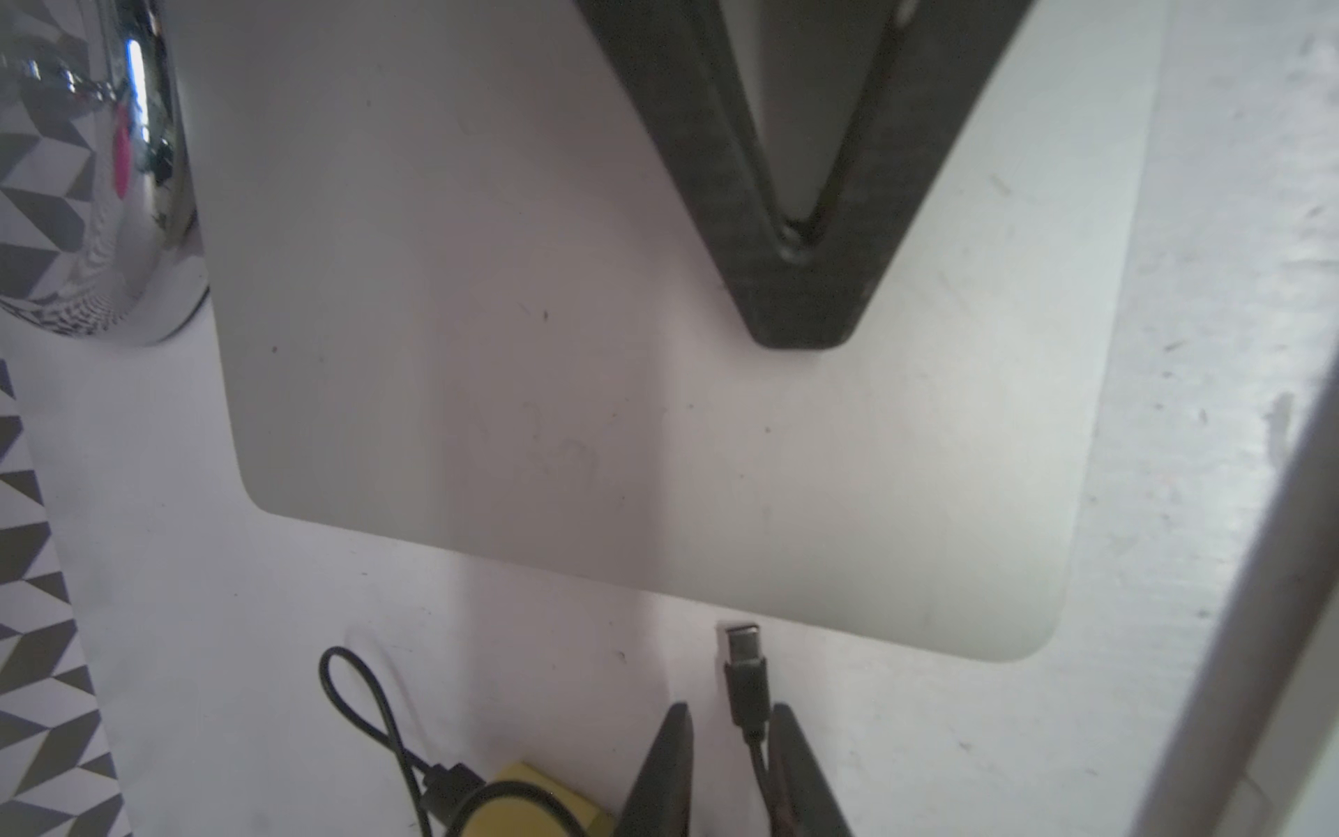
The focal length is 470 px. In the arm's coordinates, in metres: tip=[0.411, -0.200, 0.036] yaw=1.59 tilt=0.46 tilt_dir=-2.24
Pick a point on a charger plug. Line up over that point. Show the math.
Charger plug: pixel (746, 672)
Spot straight below the gripper: (720, 656)
Error right in the image ≈ 0.007 m
Error up in the image ≈ 0.001 m
Image right, in the arm's axes = (cos(yaw), sin(yaw)) = (cos(1.59), sin(1.59)) = (-0.019, 1.000)
Image up, in the arm's axes = (-sin(yaw), cos(yaw)) = (-1.000, -0.019)
Move = error right × image right + error up × image up = 0.007 × (-0.019, 1.000) + 0.001 × (-1.000, -0.019) = (-0.001, 0.007) m
Target = tip + move = (0.411, -0.200) + (-0.001, 0.007) = (0.410, -0.193) m
Length of the move = √((-0.001)² + 0.007²) = 0.007 m
Lined up before moving (within 0.02 m)? 0.007 < 0.02, so yes
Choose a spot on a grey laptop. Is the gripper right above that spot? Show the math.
Grey laptop: pixel (579, 360)
Spot straight below the gripper: (720, 656)
Error right in the image ≈ -0.029 m
Error up in the image ≈ 0.064 m
Image right, in the arm's axes = (cos(yaw), sin(yaw)) = (cos(1.59), sin(1.59)) = (-0.019, 1.000)
Image up, in the arm's axes = (-sin(yaw), cos(yaw)) = (-1.000, -0.019)
Move = error right × image right + error up × image up = -0.029 × (-0.019, 1.000) + 0.064 × (-1.000, -0.019) = (-0.063, -0.030) m
Target = tip + move = (0.411, -0.200) + (-0.063, -0.030) = (0.348, -0.230) m
Length of the move = √((-0.063)² + (-0.030)²) = 0.070 m
Lined up (within 0.02 m)? 0.070 ≥ 0.02, so no
